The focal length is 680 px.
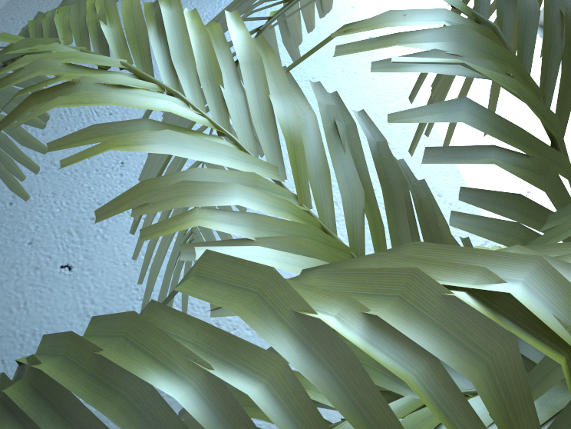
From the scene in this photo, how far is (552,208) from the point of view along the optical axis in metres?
1.24

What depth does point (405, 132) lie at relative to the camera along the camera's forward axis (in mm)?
1311

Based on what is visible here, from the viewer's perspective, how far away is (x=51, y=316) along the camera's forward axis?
90cm

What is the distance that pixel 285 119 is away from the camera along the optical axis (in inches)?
13.8

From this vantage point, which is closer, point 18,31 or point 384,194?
point 384,194

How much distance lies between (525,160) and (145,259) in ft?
1.64

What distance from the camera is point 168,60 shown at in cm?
36

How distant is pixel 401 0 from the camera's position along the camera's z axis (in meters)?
1.67

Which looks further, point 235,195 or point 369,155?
point 369,155

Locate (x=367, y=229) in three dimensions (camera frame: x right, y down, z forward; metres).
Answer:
(0.13, 0.02, 1.12)

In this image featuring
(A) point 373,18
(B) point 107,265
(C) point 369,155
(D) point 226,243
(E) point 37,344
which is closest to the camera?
(D) point 226,243

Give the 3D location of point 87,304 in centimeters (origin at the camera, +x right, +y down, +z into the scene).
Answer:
(-27, 12, 92)

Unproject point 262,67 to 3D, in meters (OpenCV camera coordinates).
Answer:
(-0.01, -0.08, 0.36)

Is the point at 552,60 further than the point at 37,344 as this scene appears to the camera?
No

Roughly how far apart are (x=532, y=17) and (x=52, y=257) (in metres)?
0.78

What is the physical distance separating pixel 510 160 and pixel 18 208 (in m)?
0.86

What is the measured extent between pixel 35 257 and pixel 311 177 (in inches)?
28.1

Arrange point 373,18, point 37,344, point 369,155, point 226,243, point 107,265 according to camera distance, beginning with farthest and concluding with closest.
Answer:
point 369,155
point 107,265
point 37,344
point 373,18
point 226,243

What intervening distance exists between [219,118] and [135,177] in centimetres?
78

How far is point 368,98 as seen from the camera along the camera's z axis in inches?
53.7

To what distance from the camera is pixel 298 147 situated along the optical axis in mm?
347

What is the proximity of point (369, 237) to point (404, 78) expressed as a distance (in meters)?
0.48

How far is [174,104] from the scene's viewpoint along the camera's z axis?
34cm
